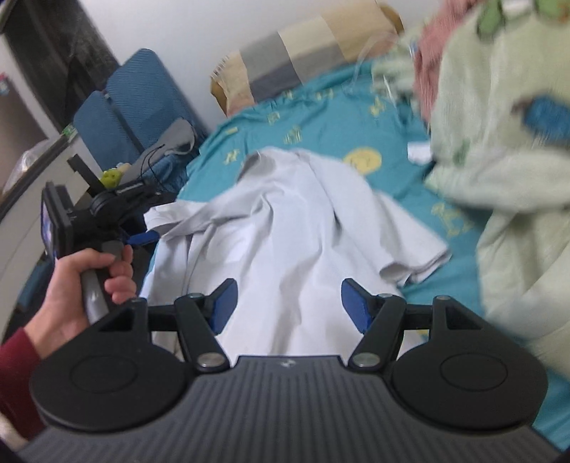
Now determine: the white shirt at x=281, y=213 or point x=357, y=237, which is farther from the camera? Answer in a sentence.
The white shirt at x=281, y=213 is the more distant one.
Is it the case that point x=106, y=152 is closer to the camera than point x=492, y=164?
no
At which pixel can you see the teal bed sheet, and how far away, in cm?
x=320, y=118, 57.5 cm
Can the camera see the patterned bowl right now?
no
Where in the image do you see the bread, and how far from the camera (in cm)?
I don't see the bread anywhere in the frame.
Work out whether point x=344, y=16 or point x=208, y=426 is the more distant one. Answer in a sentence.
It would be point x=344, y=16.
